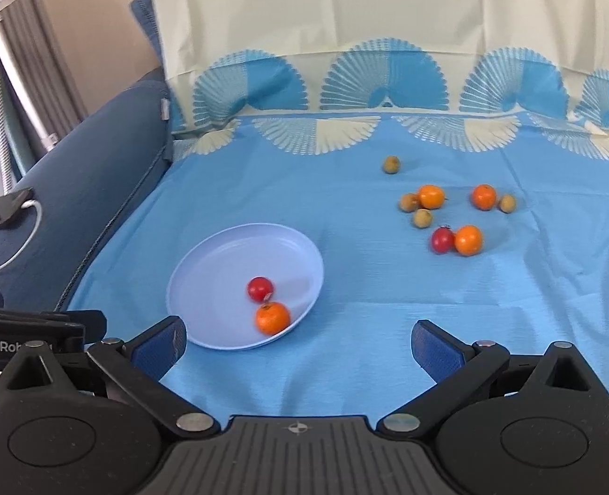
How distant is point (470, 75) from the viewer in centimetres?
61.2

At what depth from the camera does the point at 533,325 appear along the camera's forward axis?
1.053 ft

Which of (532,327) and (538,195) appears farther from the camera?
(538,195)

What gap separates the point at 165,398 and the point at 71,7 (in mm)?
1235

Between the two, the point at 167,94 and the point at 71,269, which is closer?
the point at 71,269

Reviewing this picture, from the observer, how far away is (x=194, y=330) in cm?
39.0

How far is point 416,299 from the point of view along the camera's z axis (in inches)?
15.08

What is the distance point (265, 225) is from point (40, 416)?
43.8cm

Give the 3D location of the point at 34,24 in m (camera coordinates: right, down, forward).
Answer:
(-0.840, -0.689, 0.673)

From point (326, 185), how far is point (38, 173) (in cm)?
49.8

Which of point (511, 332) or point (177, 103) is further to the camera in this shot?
point (177, 103)

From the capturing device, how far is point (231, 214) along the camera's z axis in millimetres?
549

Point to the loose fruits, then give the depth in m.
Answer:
(422, 219), 0.454 m

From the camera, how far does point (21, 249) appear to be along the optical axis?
337 millimetres

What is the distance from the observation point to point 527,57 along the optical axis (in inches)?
21.52

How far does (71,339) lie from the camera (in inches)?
5.15

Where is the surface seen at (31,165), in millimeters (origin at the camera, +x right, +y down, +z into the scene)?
(-803, -237, 783)

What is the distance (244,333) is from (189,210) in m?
0.274
